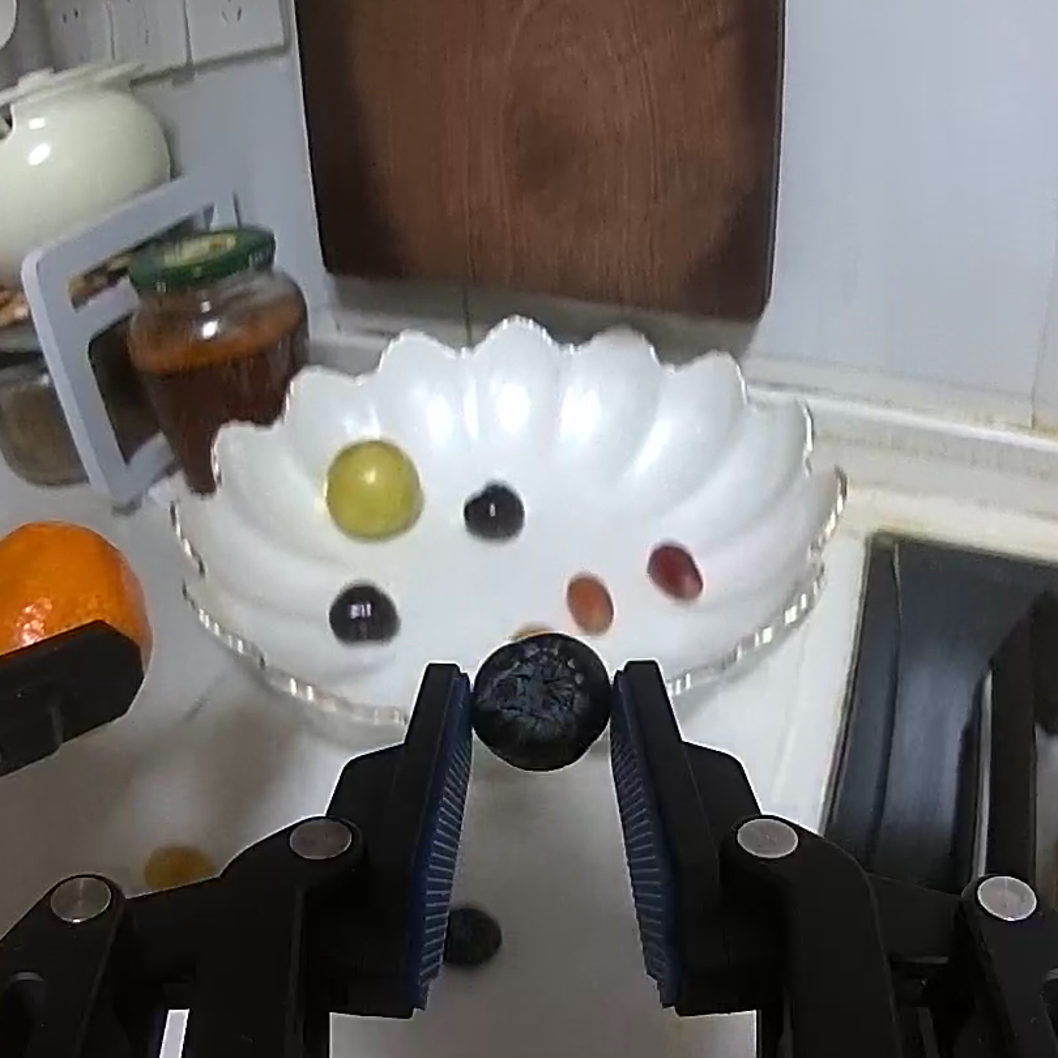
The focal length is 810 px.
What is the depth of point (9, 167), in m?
0.379
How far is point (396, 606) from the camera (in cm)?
33.8
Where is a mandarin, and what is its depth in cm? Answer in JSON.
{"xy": [48, 593], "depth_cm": 13.0}
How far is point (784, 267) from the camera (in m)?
0.403
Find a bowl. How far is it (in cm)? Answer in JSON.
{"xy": [738, 434], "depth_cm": 39.6}
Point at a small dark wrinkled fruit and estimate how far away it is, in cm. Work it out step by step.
Pixel: (538, 702)
Edges: (540, 634), (540, 772)
Apparent size = 772 - 634 = 138 px
Real size ≈ 2.2 cm
Distance from the camera = focal length * real size / apparent size = 810 * 2.2 / 138 = 12.9 cm
